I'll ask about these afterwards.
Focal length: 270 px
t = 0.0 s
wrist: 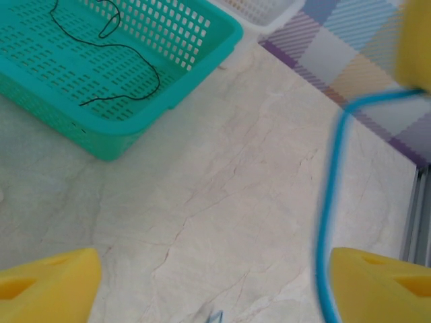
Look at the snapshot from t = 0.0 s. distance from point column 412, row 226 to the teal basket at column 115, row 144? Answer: Approx. 44.2 centimetres
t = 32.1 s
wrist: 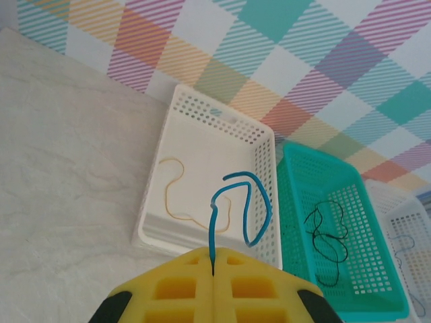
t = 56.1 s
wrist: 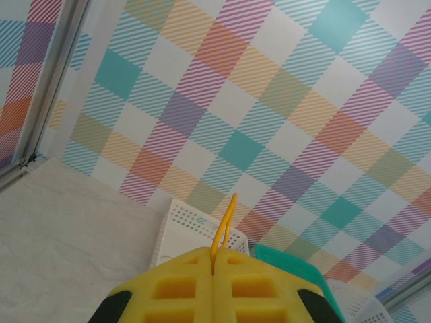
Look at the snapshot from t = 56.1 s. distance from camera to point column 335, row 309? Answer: Approx. 70.2 centimetres
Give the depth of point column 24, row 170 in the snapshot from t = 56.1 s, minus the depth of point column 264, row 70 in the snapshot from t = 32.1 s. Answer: 11.9 centimetres
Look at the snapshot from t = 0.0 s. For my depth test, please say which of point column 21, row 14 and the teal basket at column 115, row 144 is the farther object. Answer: Point column 21, row 14
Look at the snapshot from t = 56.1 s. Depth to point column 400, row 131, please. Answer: Approx. 63.6 centimetres
